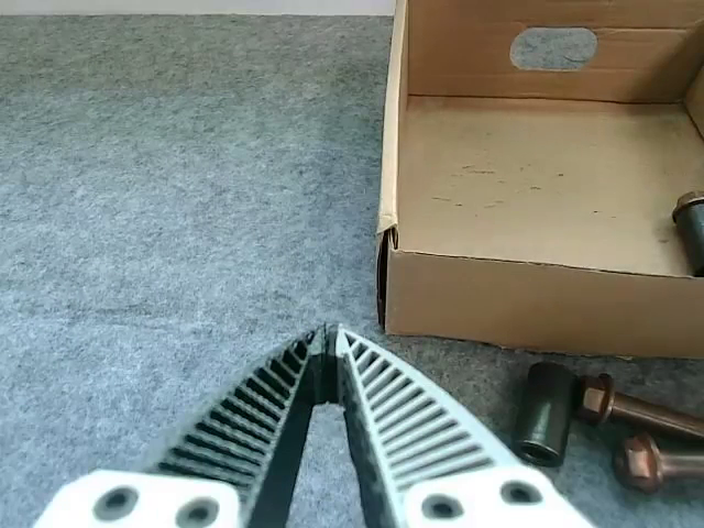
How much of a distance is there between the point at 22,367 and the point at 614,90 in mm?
334

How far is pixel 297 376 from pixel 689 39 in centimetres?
29.2

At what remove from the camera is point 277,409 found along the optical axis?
0.097m

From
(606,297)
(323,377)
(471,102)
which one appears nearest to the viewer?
(323,377)

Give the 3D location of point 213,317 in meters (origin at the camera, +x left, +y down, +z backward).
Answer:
(0.054, 0.024, -0.208)

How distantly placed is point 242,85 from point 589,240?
0.215 metres

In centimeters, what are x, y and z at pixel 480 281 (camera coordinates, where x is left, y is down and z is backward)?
(-4.4, 0.7, -16.1)

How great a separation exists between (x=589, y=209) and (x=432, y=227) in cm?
7.9

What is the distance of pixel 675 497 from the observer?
0.551 feet

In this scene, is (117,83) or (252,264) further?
(117,83)

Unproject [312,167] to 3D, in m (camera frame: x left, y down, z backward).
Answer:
(0.017, -0.048, -0.264)

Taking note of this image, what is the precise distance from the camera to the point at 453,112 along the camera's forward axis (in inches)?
11.58

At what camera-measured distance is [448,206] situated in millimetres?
248

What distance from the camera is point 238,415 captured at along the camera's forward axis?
95 mm

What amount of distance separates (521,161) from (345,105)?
0.106 metres

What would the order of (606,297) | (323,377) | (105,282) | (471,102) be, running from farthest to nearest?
(471,102) → (105,282) → (606,297) → (323,377)

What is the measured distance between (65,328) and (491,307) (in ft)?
0.550

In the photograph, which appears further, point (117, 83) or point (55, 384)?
point (117, 83)

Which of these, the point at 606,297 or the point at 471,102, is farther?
the point at 471,102

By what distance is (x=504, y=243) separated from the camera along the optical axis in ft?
0.768

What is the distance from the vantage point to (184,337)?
0.203 metres

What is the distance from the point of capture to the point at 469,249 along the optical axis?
0.232m

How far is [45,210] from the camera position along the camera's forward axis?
24.2 cm
